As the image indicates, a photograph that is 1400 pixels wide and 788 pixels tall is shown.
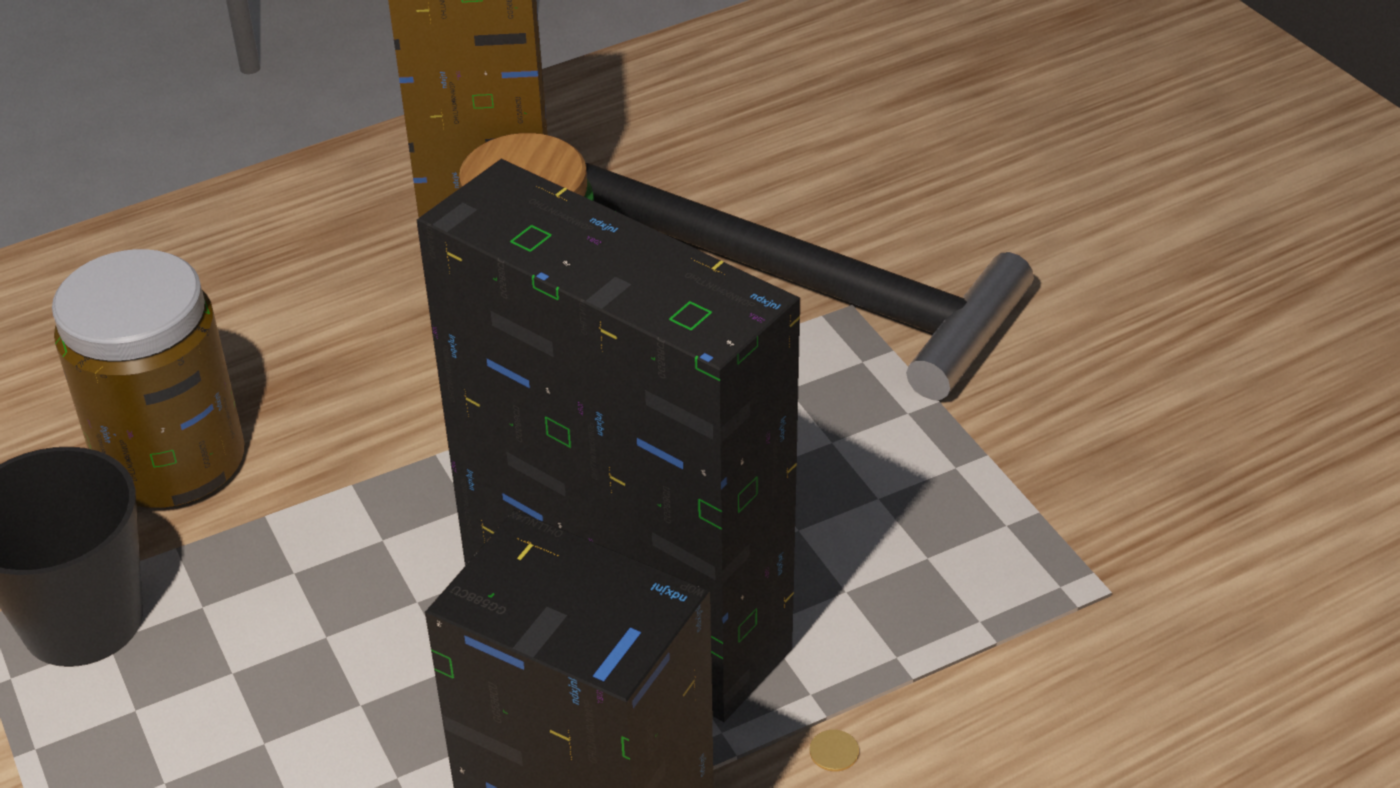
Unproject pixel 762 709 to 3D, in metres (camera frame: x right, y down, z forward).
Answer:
(0.030, 0.151, 0.964)

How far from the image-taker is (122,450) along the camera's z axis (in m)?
1.037

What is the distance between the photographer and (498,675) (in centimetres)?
79.5

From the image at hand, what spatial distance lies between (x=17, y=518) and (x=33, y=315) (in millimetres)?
232

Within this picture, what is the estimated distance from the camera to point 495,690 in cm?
80.3

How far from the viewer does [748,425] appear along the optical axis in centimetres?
84.6

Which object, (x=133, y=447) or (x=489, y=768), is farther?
(x=133, y=447)

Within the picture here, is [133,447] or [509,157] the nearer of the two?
[133,447]

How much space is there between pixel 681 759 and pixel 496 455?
0.188m

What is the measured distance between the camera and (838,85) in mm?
1353

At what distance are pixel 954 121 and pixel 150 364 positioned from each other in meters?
0.566

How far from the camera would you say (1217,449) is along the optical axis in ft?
3.585

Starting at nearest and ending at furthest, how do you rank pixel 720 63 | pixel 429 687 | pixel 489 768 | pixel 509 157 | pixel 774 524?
pixel 489 768
pixel 774 524
pixel 429 687
pixel 509 157
pixel 720 63

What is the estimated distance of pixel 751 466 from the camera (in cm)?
86.5

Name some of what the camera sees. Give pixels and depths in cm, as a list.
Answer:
- coin [834,750]: 94.6 cm
- hammer [838,276]: 116.8 cm

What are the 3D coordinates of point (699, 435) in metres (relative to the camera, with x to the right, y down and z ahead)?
(0.000, 0.017, 0.838)

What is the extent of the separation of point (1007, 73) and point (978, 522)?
0.423 meters

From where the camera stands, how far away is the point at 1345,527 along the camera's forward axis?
1049mm
